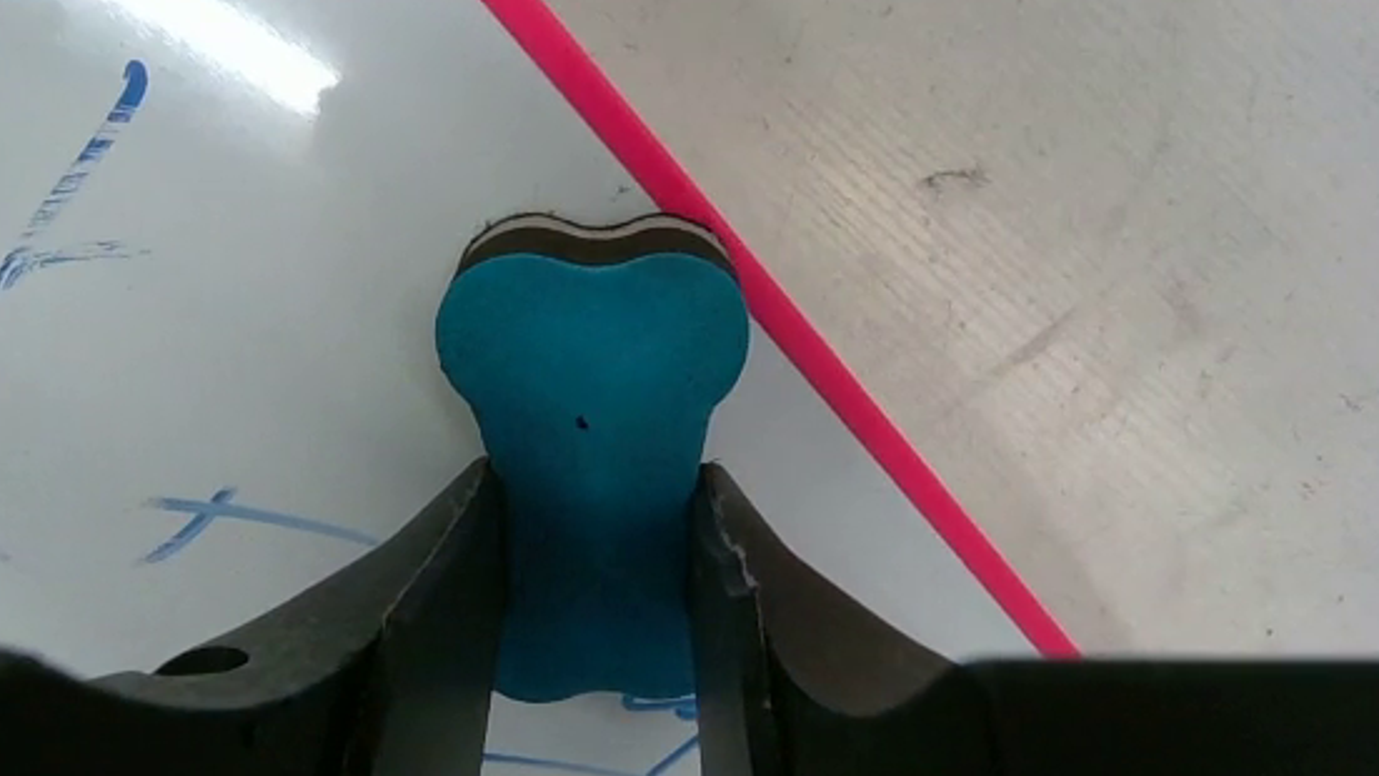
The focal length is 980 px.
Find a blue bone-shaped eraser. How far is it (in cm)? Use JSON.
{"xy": [594, 436], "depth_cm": 12.6}
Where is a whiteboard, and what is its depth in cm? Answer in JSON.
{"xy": [163, 264], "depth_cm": 13.9}
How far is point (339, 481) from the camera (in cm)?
15.7
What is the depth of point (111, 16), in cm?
12.3
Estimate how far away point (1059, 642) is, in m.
0.243
